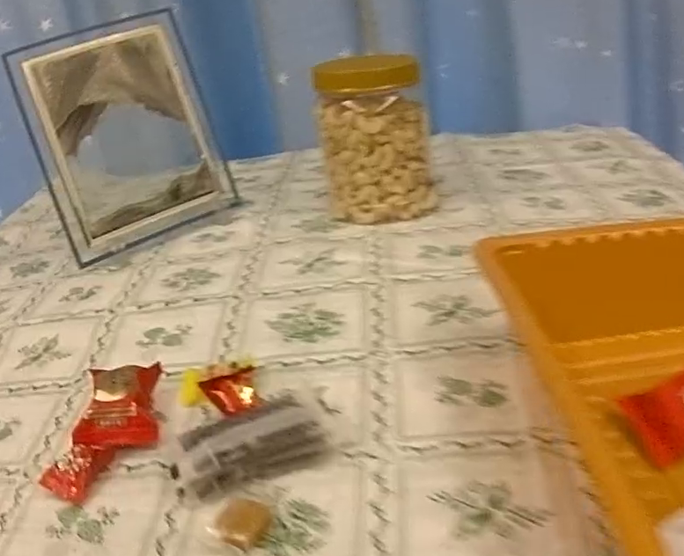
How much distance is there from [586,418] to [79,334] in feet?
1.236

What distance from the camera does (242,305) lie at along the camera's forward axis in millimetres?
471

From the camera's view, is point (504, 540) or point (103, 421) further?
point (103, 421)

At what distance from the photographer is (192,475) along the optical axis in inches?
11.64

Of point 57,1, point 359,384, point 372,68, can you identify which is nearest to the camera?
point 359,384

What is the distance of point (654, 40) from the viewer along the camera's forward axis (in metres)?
0.829

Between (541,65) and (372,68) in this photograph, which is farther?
(541,65)

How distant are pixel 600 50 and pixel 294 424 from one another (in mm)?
697

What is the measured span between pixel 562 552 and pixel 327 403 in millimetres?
160

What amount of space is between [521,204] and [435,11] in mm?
390

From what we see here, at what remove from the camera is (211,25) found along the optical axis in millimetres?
845

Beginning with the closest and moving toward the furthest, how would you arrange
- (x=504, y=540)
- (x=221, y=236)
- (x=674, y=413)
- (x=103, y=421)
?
(x=504, y=540), (x=674, y=413), (x=103, y=421), (x=221, y=236)

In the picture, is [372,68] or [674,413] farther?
[372,68]

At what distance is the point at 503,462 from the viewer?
0.303m

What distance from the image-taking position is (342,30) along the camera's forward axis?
78.4cm

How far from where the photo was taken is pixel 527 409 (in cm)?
33.5

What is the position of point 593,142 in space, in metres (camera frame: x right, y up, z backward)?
(0.294, 0.170, -0.733)

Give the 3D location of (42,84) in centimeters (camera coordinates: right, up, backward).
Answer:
(-26.1, 18.7, -54.0)

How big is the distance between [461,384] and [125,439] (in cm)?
18.8

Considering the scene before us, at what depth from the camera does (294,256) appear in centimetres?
53.3

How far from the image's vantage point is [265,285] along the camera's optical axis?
0.495 metres

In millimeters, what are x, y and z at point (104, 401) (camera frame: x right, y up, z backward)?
(-131, -65, -345)

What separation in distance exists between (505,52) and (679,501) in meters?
0.701
